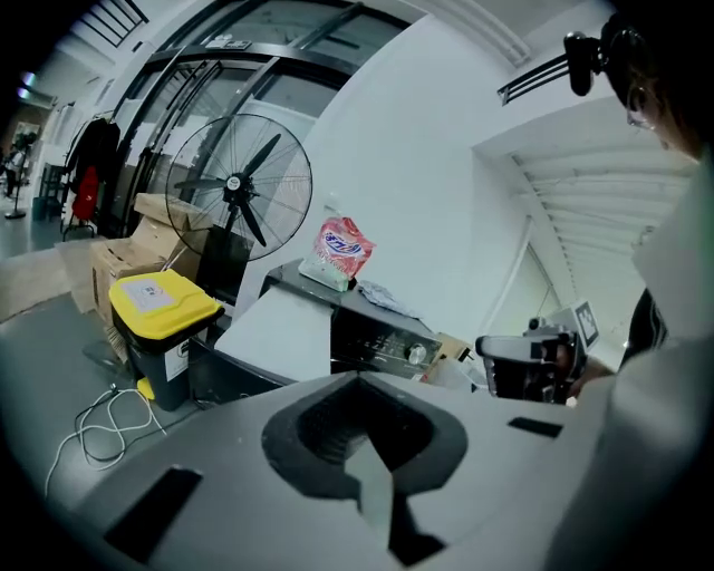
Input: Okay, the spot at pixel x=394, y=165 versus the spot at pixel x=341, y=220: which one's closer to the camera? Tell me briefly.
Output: The spot at pixel x=341, y=220.
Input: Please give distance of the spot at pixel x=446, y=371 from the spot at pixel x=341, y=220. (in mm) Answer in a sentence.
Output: They're about 1524 millimeters apart.
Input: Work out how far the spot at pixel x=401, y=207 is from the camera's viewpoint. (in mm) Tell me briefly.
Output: 1143 millimeters or so.
